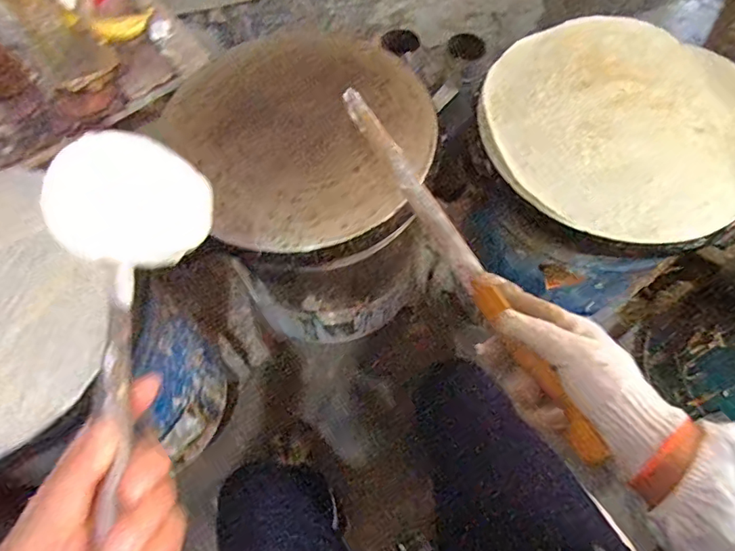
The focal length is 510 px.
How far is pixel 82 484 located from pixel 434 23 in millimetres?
1373

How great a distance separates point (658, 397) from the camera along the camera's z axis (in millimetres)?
357

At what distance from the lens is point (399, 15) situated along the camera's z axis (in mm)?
1310

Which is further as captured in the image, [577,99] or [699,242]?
[577,99]

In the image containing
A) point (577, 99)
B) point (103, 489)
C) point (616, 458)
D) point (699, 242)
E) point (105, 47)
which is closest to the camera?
point (103, 489)

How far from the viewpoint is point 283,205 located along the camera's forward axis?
0.663m

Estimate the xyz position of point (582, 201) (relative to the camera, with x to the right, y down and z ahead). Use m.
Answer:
(0.279, -0.096, 0.663)

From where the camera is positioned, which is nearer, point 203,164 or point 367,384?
point 203,164

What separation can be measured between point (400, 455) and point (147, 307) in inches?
28.32

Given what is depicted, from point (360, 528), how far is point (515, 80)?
0.941 meters

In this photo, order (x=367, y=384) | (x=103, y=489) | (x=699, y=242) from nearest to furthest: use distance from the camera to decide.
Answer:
(x=103, y=489)
(x=699, y=242)
(x=367, y=384)

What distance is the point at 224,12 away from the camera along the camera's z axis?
48.44 inches

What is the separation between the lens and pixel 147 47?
2.976ft

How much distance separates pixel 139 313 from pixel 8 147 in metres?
0.456

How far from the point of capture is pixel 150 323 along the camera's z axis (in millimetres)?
697

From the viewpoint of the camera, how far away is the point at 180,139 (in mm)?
717

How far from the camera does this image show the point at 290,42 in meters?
0.816

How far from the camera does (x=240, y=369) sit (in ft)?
3.923

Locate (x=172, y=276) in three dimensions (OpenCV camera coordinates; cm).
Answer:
(-47.0, 0.2, 123.2)

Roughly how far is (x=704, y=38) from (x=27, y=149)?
167.0 centimetres

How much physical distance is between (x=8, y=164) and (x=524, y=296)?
2.781 feet

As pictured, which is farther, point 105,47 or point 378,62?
point 105,47

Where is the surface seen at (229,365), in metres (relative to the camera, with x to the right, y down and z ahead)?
(-0.313, 0.205, 1.160)
